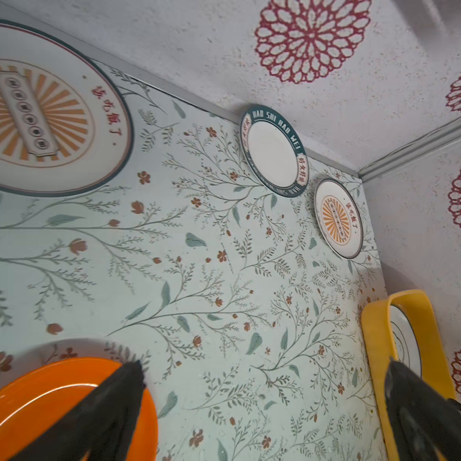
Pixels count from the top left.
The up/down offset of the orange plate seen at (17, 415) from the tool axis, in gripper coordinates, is 4.9 in down.
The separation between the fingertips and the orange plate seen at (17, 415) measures 9.3 in.
